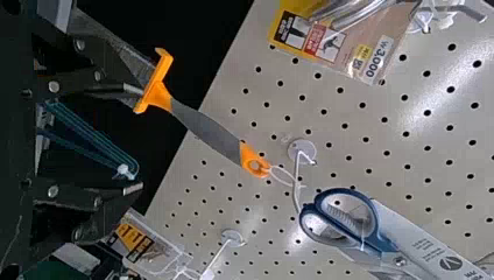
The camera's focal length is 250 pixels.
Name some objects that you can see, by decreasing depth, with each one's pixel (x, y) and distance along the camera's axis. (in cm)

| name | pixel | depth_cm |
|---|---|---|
| white pegboard hook | [232, 238] | 38.2 |
| yellow and black package | [136, 244] | 29.5 |
| blue handled scissors | [339, 217] | 23.2 |
| yellow and black package | [357, 39] | 18.0 |

